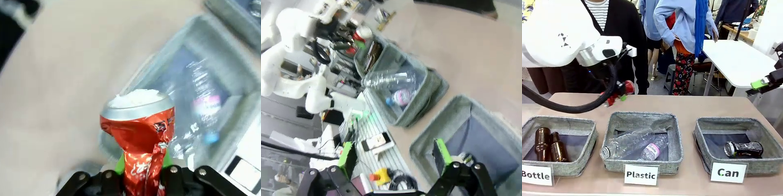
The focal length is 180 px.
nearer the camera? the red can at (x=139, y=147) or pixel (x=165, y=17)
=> The closer one is the red can at (x=139, y=147).
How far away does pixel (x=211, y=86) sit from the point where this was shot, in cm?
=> That's 37.5 cm.
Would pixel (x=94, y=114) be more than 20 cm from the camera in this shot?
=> yes
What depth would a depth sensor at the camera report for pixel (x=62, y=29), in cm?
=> 38.8 cm from the camera.
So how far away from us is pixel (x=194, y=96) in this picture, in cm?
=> Roughly 35.2 cm.
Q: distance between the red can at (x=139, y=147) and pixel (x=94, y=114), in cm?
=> Just about 29.0 cm.
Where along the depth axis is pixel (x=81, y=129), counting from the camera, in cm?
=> That's 38.4 cm.
